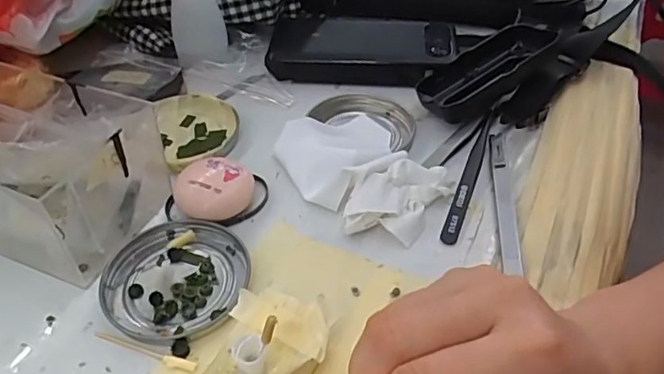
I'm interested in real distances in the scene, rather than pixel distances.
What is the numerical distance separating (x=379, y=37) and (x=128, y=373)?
0.33m

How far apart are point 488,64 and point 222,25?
0.22 metres

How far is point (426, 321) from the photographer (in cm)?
18.9

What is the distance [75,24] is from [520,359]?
40.9cm

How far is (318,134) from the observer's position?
387 mm

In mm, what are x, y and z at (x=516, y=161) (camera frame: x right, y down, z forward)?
(125, -17, 374)

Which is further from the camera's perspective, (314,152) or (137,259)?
(314,152)

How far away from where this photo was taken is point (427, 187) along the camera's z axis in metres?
0.35

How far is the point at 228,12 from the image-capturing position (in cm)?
46.8

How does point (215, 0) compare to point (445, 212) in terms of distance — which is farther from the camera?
point (215, 0)

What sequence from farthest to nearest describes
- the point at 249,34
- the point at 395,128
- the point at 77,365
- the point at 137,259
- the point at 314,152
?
the point at 249,34
the point at 395,128
the point at 314,152
the point at 137,259
the point at 77,365

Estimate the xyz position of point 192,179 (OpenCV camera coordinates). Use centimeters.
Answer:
(-8.6, -0.5, 34.0)

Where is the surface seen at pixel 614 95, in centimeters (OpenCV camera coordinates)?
(22.2, -7.1, 43.3)

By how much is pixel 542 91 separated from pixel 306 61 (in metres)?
0.19

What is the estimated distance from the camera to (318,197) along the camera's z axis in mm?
350

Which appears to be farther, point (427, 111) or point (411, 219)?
point (427, 111)

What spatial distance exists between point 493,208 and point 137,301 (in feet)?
0.72

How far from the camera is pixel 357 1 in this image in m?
0.53

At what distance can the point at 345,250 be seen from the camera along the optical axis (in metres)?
0.33

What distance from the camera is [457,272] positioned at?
21.2 cm

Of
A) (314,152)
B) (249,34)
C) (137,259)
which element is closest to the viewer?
(137,259)

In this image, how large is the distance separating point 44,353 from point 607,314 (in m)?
0.28

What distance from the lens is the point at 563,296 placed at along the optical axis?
301mm
